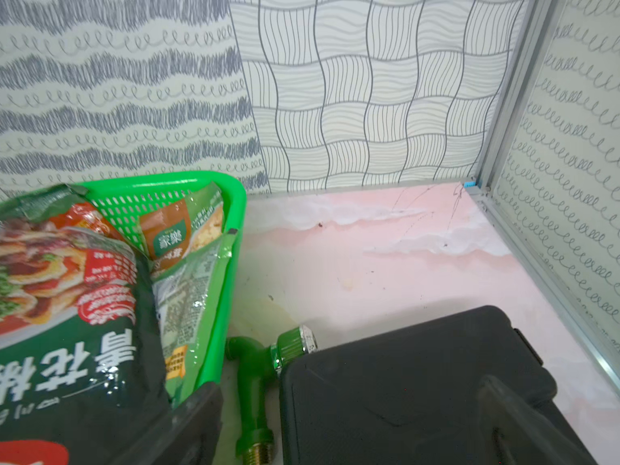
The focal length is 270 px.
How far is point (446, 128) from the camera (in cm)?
45.6
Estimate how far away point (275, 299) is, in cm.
31.1
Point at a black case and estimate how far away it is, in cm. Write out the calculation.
Position in the image: (416, 378)
Endpoints: (283, 448), (551, 376)
Span in pixels = √((551 − 283)² + (448 − 376)²) = 278 px
True span ≈ 18.2 cm
Depth = focal length × true span / span in pixels = 270 × 18.2 / 278 = 17.7 cm
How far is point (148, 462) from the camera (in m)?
0.062
